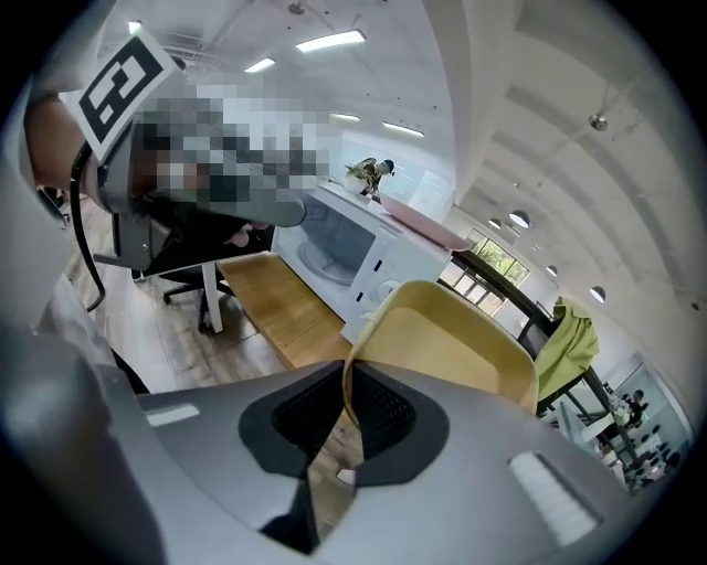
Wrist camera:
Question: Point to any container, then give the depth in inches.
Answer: (453, 343), 6 inches

